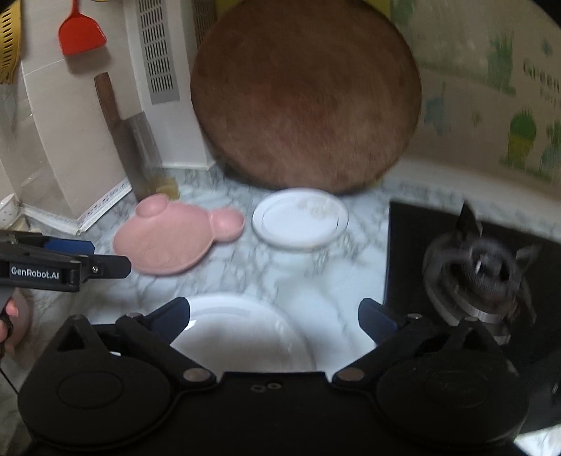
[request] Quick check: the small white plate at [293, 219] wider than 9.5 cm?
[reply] yes
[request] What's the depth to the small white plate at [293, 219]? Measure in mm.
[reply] Estimated at 440 mm.
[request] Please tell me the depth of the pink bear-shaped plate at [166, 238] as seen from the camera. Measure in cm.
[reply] Looks like 42.4 cm.
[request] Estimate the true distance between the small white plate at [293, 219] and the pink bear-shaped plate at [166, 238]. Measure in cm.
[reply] 22.0 cm
